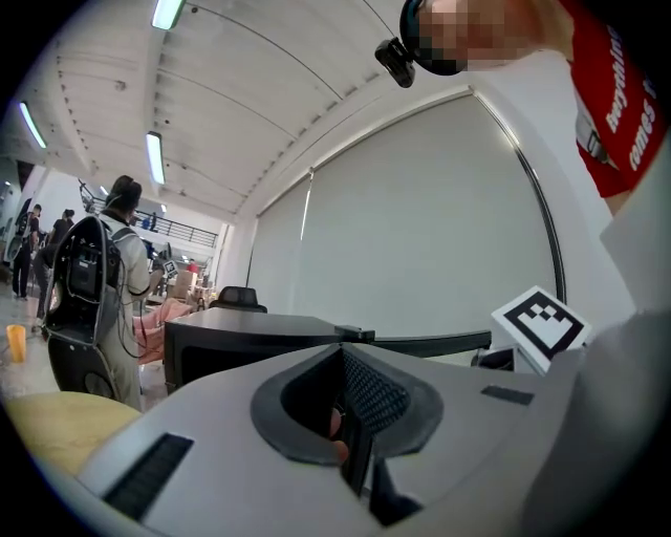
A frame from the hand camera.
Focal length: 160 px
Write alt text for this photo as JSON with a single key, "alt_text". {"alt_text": "Fisheye view of a bright indoor space with a large whiteboard-like panel, a person wearing a backpack rig, and someone in a red shirt leaning in at the upper right."}
Is the spot at [246, 341] located more distant from the camera compared to point [246, 251]? Yes or no? No.
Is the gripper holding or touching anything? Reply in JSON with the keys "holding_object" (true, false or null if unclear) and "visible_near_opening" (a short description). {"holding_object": null, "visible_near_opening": "what look like fingertips inside the dark central opening"}
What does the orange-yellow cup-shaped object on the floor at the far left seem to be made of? Probably plastic
Which has the larger depth value, point [413, 141] or point [249, 295]? Point [249, 295].
What is the distance between the camera and point [388, 153]? (in centimetres) 105.7 cm.
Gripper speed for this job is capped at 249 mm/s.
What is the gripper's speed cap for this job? 249 mm/s
